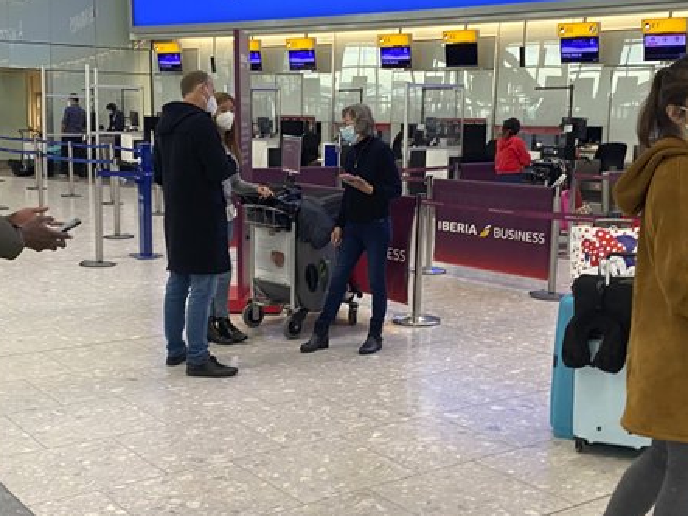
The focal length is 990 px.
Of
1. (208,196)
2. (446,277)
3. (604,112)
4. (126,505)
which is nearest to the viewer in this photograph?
(126,505)

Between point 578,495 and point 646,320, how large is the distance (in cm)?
142

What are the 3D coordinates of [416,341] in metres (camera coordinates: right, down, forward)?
(0.49, 0.55, 6.59)

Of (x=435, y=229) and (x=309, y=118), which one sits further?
(x=309, y=118)

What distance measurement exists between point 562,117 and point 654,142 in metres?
12.8

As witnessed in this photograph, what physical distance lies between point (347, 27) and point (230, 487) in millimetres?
12975

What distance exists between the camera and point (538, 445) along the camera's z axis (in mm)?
4546

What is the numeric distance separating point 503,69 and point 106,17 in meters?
9.43

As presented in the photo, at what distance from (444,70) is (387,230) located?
36.3 ft

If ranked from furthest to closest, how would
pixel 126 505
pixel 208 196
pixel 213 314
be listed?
pixel 213 314, pixel 208 196, pixel 126 505

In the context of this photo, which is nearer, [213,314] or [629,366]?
[629,366]

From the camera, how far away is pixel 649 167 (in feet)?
8.83

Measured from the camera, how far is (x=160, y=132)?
5584 mm

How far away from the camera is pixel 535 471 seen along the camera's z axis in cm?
420

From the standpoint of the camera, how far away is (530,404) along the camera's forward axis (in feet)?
16.9

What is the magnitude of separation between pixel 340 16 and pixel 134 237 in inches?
238

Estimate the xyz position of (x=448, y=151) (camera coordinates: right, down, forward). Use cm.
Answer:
(155, -158, 1480)

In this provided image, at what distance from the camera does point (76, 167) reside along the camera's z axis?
21.0 m

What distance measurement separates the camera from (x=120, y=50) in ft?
69.8

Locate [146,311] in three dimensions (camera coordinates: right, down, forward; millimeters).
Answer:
(-1480, 402, 7345)

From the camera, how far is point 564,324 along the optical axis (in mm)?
4527

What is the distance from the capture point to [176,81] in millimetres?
21734
